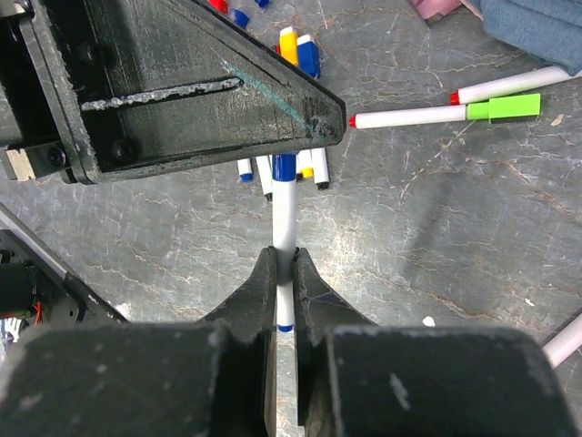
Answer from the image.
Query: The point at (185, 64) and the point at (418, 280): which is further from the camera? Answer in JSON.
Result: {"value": "point at (418, 280)"}
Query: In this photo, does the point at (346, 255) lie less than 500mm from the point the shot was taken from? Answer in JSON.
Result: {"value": true}
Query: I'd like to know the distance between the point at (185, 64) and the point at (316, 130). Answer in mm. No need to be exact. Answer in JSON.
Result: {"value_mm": 45}
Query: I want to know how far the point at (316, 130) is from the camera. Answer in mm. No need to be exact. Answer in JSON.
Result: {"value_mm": 111}
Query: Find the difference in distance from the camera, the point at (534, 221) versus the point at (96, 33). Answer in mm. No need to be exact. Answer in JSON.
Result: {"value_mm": 85}
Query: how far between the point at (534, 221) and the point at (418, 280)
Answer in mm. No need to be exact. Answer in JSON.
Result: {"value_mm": 71}
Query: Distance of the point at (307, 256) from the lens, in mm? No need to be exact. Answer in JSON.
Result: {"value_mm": 132}
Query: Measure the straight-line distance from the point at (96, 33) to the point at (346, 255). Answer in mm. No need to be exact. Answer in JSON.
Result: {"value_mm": 186}
